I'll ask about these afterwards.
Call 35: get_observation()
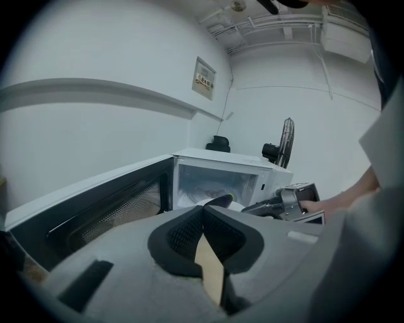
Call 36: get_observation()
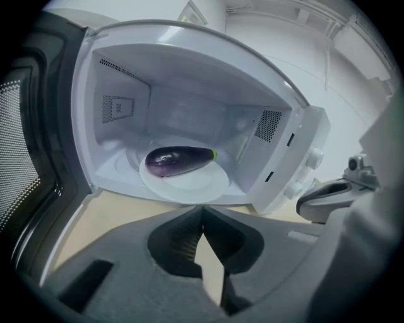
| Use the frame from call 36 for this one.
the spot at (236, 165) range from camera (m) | 0.226 |
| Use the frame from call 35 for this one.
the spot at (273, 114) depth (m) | 1.230 |
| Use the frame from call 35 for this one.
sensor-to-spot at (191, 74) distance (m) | 0.954 |
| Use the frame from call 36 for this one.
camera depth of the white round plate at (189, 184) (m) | 0.146 |
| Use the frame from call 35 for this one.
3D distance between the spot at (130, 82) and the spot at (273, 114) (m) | 1.863 |
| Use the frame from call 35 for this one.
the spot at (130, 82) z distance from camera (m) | 0.551 |
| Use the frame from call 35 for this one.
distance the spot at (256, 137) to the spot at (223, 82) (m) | 1.154 |
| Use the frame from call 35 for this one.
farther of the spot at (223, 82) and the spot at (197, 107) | spot at (223, 82) |
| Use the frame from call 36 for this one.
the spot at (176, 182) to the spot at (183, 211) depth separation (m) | 0.055 |
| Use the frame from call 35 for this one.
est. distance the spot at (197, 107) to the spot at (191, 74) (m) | 0.436 |
